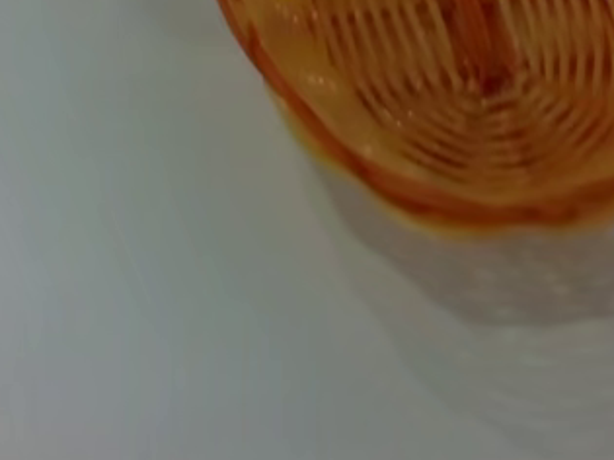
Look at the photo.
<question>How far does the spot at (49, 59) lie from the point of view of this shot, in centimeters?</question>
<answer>32.7 centimeters.</answer>
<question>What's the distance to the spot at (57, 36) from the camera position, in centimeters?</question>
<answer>33.2 centimeters.</answer>
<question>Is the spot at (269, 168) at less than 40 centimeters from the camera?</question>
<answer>Yes.</answer>
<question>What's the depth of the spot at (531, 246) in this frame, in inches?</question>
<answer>11.4 inches.</answer>
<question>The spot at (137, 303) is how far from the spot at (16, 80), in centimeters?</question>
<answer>7.9 centimeters.</answer>
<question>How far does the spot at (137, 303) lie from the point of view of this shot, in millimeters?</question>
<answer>286 millimeters.</answer>
